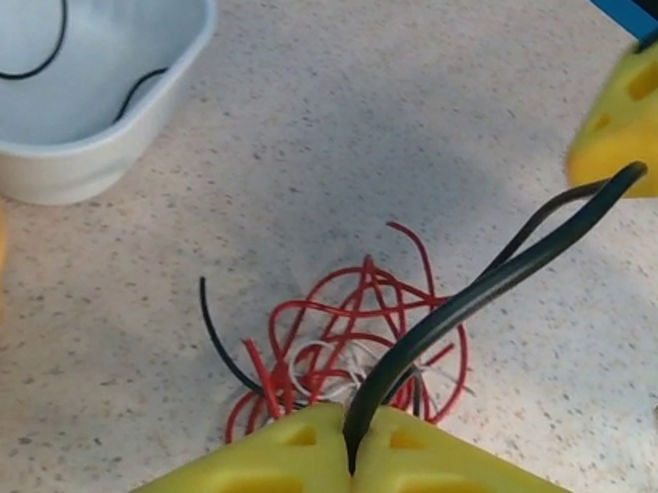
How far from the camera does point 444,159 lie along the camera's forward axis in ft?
1.373

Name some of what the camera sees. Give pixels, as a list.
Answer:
- black strand (505, 282)

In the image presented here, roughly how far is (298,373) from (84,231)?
13.4 centimetres

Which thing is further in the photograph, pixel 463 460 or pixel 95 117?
pixel 95 117

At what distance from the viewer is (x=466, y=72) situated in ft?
1.542

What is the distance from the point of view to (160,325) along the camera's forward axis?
1.022 feet

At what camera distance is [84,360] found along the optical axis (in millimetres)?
294

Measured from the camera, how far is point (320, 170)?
1.267 feet

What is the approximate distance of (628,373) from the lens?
36.7 centimetres

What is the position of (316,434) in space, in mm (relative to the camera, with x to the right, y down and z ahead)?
(-2, 25, 83)

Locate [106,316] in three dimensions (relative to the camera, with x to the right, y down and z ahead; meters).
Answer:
(-0.108, 0.034, 0.308)

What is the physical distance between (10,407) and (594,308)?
325mm

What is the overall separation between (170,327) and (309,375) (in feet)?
0.239

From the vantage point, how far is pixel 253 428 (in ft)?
0.977

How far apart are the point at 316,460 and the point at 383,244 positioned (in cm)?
29.8

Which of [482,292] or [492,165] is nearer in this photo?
[482,292]

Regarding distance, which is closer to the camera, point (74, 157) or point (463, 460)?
point (463, 460)

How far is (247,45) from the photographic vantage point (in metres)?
0.425
